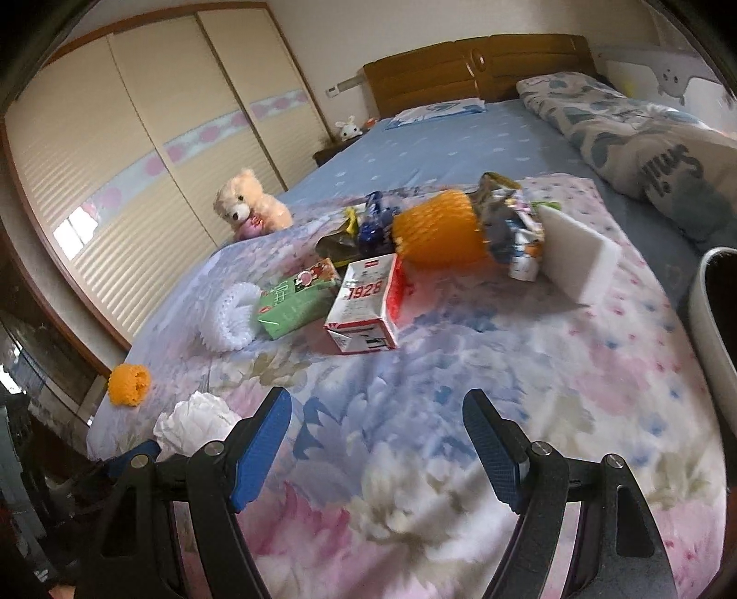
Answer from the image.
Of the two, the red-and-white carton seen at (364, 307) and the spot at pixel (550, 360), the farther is the red-and-white carton seen at (364, 307).
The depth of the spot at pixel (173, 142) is 1.078 m.
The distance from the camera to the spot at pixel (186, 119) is 1.107 m.
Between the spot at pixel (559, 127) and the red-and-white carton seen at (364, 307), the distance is 1.033 m.
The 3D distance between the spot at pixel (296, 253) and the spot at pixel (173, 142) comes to 1.521 m.
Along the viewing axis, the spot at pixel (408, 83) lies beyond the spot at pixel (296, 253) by 1.207 m.
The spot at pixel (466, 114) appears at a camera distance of 1.309 m.
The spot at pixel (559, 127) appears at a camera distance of 0.667 m.
